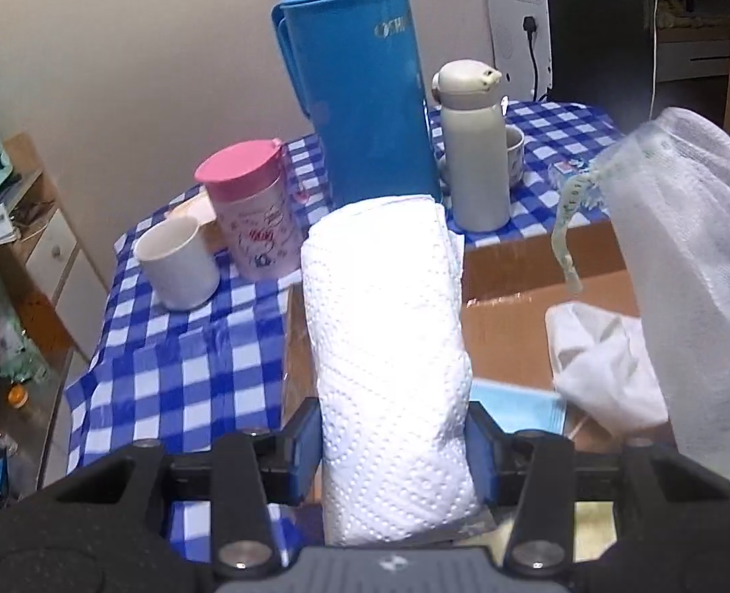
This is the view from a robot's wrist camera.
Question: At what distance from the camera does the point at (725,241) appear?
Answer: Roughly 5.4 inches

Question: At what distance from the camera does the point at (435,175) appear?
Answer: Roughly 21.3 inches

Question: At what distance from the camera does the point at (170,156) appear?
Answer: Roughly 45.9 inches

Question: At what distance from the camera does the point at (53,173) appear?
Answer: Roughly 43.5 inches

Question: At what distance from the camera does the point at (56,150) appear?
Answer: Roughly 42.3 inches

